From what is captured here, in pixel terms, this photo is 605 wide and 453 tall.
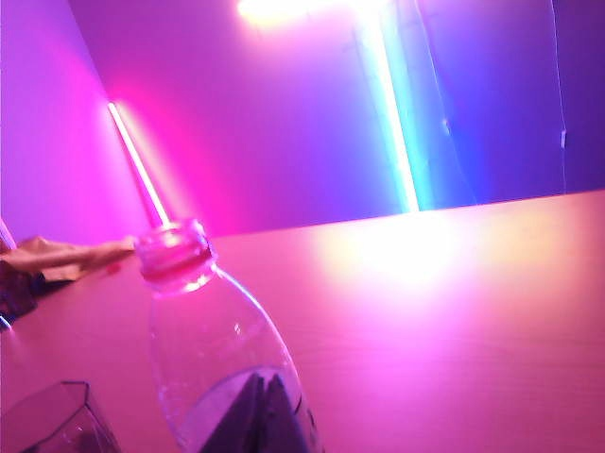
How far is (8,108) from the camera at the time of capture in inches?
79.54

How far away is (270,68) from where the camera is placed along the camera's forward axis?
6.602 feet

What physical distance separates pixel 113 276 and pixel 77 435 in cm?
69.7

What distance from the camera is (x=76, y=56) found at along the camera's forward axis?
2.39 metres

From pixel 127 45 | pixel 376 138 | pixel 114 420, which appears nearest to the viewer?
pixel 114 420

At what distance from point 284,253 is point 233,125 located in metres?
1.59

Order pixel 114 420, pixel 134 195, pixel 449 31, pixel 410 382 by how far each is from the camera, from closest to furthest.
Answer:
pixel 410 382, pixel 114 420, pixel 449 31, pixel 134 195

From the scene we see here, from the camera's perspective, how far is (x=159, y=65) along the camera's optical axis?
228.3 cm

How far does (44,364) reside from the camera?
0.64 metres

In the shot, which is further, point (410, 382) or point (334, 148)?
point (334, 148)

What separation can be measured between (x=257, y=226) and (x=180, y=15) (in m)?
1.14

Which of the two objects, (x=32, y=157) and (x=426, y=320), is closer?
(x=426, y=320)

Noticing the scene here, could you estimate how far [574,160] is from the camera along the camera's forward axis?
64.27 inches

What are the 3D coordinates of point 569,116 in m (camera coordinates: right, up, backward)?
(0.960, 0.399, -1.585)

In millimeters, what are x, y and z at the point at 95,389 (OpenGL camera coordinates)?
(-260, -201, -529)

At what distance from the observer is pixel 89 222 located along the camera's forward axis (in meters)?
2.35

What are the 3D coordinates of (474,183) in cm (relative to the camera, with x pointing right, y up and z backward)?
(71.1, 17.8, -184.6)

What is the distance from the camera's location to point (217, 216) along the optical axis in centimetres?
253.6

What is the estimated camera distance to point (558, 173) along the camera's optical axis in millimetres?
1674

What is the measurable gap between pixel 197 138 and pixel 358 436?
221.3cm

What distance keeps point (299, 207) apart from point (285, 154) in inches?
11.42

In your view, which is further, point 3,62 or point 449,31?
point 3,62

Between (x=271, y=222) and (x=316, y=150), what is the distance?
522 millimetres
